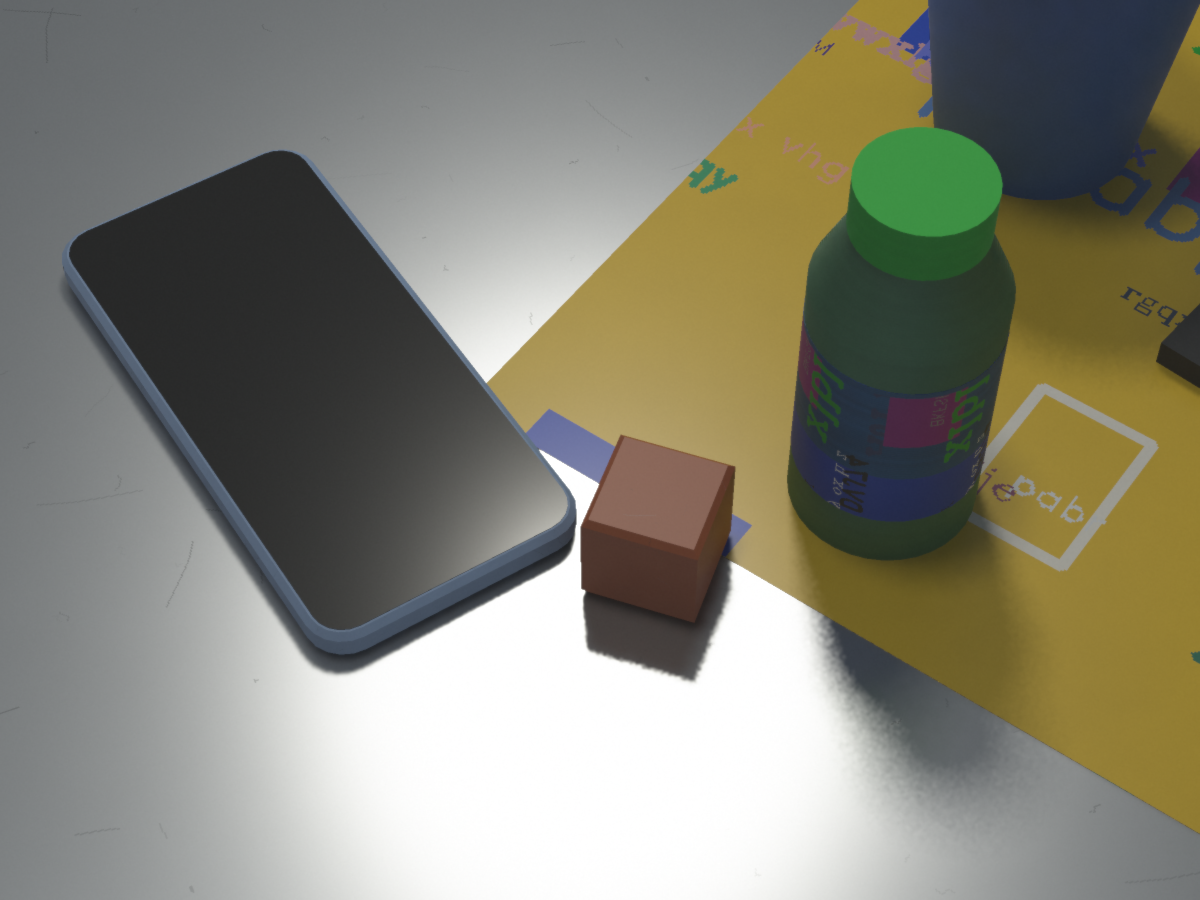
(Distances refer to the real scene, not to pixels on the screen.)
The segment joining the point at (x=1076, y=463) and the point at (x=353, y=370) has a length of 17cm.
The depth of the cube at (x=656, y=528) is 54cm.
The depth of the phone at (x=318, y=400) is 58cm.
